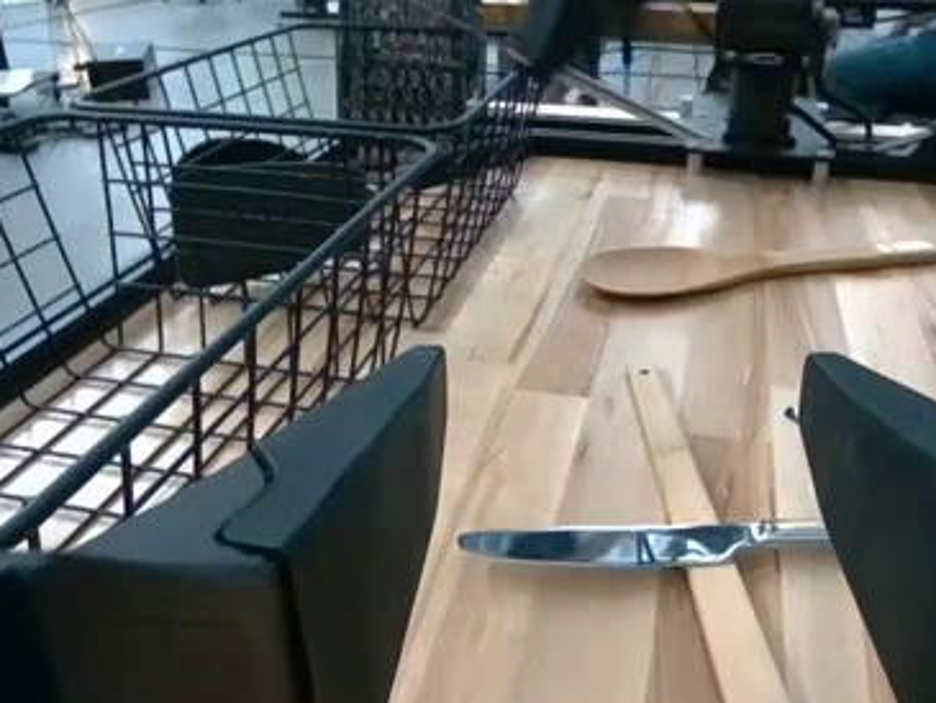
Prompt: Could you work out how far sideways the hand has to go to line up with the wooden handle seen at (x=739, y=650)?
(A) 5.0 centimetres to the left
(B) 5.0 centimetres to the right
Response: (B)

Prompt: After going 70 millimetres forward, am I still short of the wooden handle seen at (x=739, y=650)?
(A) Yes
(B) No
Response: (A)

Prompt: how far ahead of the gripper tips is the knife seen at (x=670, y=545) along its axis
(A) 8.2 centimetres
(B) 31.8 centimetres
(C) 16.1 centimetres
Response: (C)

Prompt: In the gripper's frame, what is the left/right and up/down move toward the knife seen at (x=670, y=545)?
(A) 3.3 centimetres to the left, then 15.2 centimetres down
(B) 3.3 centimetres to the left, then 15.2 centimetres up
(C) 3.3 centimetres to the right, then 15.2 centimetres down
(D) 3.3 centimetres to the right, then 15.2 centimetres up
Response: (C)

